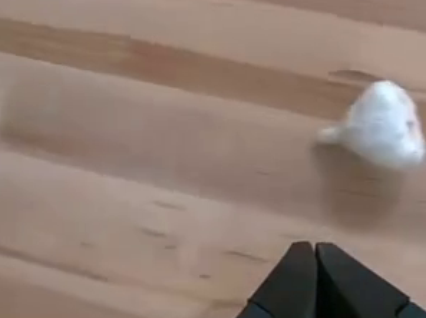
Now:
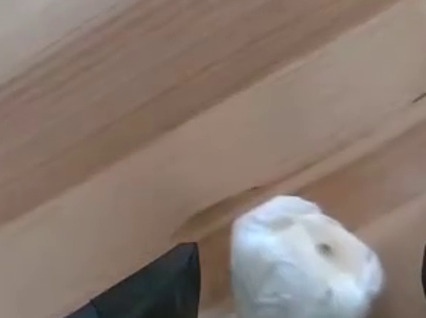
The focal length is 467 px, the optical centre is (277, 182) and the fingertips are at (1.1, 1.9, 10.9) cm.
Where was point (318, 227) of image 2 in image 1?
[408, 114]
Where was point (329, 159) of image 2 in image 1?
out of view
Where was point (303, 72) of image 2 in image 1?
out of view
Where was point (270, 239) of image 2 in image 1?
[392, 97]
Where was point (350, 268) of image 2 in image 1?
[415, 140]
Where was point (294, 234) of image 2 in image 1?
[401, 106]
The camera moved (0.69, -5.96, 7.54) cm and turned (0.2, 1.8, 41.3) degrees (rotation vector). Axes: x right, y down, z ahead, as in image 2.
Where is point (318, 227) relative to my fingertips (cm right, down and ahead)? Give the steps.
Match in image 1: (408, 114)
Lens distortion: small
Without the rotation = (408, 114) rotated by (-0.2, -1.8, -41.3) degrees = (317, 52)
Parallax in y = 52 - 227 = -175 px
Pixels from centre = 52 - 182 = -130 px
Depth = (focal length * move down - pixels from centre * move ahead) / parallax = (467 * (-5.96) - (-130) * 7.54) / (-175) = (-2783.32 - (-980.2)) / (-175) = -1803.12 / (-175) = 10.3 cm
Right of the camera = (x - centre x) * depth / focal length = (318 - 277) * 10.3 / 467 = 0.9 cm
Down from the camera = (y - centre y) * depth / focal length = (227 - 182) * 10.3 / 467 = 1.0 cm
From the fingertips = (right, down, depth) - fingertips = (0.9, 1.0, 10.3) - (1.1, 1.9, 10.9) = (-0.2, -0.9, -0.6) cm
Would closing now pinch that exact spot? maybe
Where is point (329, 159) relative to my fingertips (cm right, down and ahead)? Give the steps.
Match in image 1: out of view, so can't triangulate
Estimated depth ≈ 11.4 cm
Right of the camera = (x - centre x) * depth / focal length = (329 - 277) * 11.4 / 467 = 1.3 cm
Down from the camera = (y - centre y) * depth / focal length = (159 - 182) * 11.4 / 467 = -0.6 cm
From the fingertips = (right, down, depth) - fingertips = (1.3, -0.6, 11.4) - (1.1, 1.9, 10.9) = (0.2, -2.5, 0.5) cm
Would closing now pinch that exact spot? no
